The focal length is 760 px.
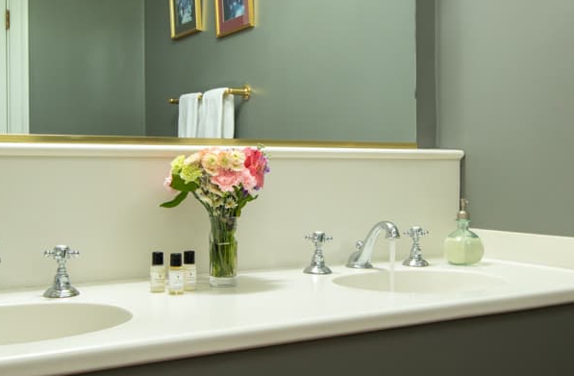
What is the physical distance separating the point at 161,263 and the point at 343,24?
0.88m

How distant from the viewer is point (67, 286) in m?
1.43

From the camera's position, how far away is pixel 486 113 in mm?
1962

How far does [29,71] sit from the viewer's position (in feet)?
5.20

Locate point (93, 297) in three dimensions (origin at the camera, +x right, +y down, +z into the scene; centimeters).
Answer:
(-36, 20, 141)

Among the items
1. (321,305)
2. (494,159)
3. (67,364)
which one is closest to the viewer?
(67,364)

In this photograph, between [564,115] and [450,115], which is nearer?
[564,115]

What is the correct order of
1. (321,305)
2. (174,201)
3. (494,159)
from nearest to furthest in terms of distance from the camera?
(321,305)
(174,201)
(494,159)

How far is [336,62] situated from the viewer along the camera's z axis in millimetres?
1986

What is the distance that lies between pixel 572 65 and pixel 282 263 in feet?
2.64

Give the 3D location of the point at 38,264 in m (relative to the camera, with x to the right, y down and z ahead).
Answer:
(-0.49, 0.15, 1.50)

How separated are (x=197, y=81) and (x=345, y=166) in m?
0.42

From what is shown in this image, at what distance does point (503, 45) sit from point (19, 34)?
114 cm

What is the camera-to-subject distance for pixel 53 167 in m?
1.53

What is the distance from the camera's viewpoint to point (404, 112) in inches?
80.9

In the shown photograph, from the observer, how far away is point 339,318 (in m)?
1.21

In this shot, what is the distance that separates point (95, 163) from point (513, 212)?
1019 millimetres

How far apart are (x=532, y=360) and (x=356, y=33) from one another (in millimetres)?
966

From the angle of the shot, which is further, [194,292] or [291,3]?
[291,3]

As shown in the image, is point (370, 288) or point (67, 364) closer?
point (67, 364)

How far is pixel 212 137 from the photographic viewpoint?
1.80 metres

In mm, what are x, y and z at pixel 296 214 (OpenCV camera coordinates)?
(23, 64, 1832)

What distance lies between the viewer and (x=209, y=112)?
180cm
